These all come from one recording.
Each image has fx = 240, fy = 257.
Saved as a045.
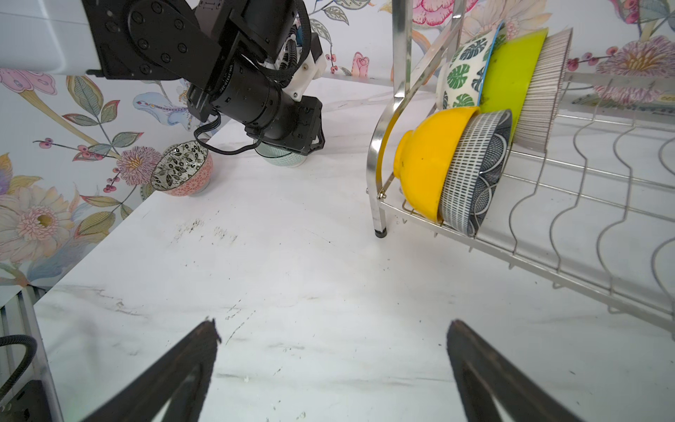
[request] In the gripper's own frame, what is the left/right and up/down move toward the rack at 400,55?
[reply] Right by 64 millimeters / up by 100 millimeters
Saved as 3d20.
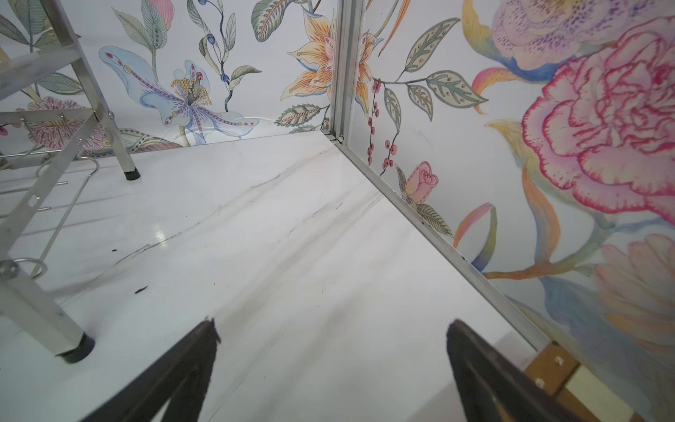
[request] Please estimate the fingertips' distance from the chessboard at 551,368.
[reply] 164 millimeters
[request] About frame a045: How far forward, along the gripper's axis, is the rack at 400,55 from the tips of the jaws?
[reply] 170 millimeters
